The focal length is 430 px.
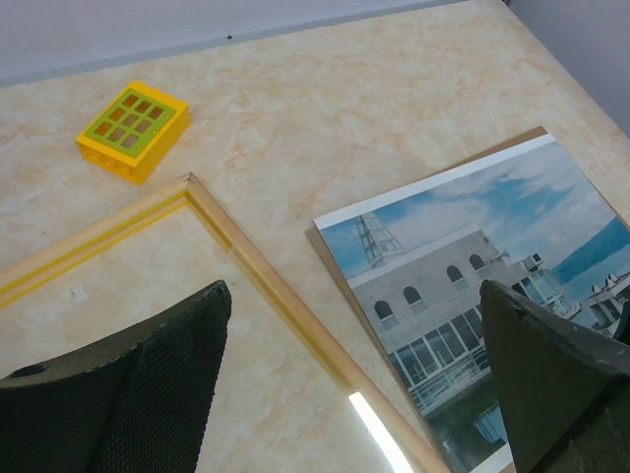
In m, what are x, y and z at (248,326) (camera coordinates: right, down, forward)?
(-0.061, 0.084, 0.403)

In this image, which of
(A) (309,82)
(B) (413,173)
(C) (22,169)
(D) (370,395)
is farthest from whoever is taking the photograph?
(A) (309,82)

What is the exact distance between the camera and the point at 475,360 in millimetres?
418

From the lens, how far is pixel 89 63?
0.523 metres

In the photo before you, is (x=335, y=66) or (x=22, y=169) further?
(x=335, y=66)

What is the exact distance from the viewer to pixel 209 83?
0.529 meters

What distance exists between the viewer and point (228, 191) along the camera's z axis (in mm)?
467

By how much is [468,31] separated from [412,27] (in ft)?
0.330

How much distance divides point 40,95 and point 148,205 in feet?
0.611

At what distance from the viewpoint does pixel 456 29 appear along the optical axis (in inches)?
26.52

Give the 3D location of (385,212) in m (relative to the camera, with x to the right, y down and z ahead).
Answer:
(0.081, -0.028, 0.483)

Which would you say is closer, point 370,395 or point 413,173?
point 370,395

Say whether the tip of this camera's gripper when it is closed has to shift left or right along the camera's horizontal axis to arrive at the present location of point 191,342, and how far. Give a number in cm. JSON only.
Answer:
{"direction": "left", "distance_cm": 4.7}

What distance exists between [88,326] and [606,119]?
0.758 meters

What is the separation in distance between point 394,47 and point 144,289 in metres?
0.480

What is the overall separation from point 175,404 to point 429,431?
337mm

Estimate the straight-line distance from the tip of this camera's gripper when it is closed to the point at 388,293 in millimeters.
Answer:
298

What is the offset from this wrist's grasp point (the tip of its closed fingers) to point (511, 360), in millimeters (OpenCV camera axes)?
(40, 15, -36)

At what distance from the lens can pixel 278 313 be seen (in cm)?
41.2

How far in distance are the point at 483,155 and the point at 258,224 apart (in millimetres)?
317

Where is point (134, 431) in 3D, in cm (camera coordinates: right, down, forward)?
(-3.6, 3.9, 8.8)

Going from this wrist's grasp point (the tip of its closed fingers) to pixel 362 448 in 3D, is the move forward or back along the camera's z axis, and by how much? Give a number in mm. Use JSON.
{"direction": "forward", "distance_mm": 219}

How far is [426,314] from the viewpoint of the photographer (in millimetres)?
432

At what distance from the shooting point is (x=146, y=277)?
16.12 inches

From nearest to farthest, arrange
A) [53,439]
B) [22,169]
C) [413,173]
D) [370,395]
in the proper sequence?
[53,439] → [370,395] → [22,169] → [413,173]

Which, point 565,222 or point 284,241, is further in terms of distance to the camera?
point 565,222

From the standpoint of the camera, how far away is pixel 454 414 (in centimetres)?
39.0
